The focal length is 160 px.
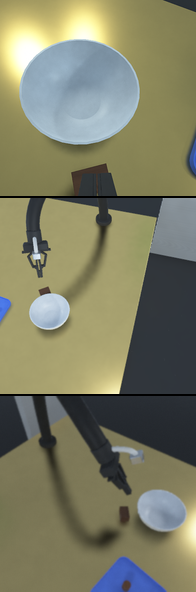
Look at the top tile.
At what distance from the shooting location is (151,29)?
387mm

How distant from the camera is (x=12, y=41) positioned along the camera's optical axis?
335 millimetres

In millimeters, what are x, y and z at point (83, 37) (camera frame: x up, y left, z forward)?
(133, 33, 357)

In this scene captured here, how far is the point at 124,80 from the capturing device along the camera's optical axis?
272mm

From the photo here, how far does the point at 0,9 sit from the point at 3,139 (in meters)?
0.300

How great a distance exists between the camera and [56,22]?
0.368m

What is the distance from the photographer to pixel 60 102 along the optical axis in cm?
28.3

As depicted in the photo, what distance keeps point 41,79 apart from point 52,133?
97 mm

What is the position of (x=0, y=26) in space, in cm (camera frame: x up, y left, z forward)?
(15.5, 21.1, 34.9)

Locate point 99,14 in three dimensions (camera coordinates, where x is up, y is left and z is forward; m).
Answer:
(0.201, -0.004, 0.392)

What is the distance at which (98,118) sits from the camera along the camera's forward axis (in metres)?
0.275

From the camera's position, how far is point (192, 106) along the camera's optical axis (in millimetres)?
308

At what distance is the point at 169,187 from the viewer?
0.246 m

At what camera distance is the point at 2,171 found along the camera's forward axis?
0.769ft

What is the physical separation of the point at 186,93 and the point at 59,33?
291 mm
